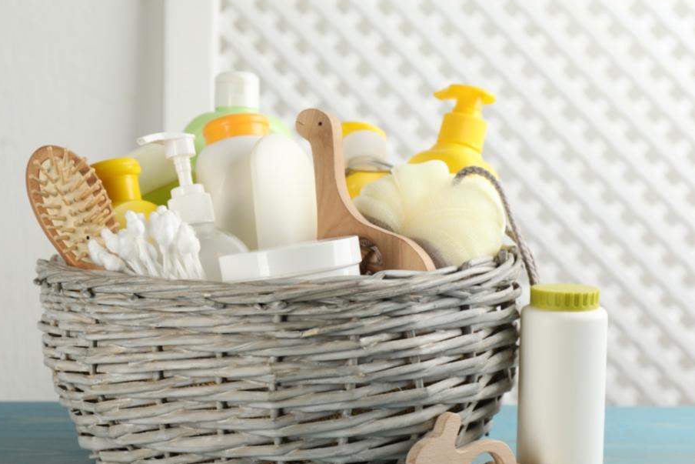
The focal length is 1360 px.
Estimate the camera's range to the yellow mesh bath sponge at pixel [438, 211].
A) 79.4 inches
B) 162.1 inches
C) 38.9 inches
C
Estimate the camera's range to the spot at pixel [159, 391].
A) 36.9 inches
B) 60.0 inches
A
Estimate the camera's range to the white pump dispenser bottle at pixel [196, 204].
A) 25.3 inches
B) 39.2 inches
B
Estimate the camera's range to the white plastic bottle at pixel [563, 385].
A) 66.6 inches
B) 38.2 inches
B
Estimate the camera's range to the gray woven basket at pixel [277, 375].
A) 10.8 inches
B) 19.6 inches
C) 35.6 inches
C
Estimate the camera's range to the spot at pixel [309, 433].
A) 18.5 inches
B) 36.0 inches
B
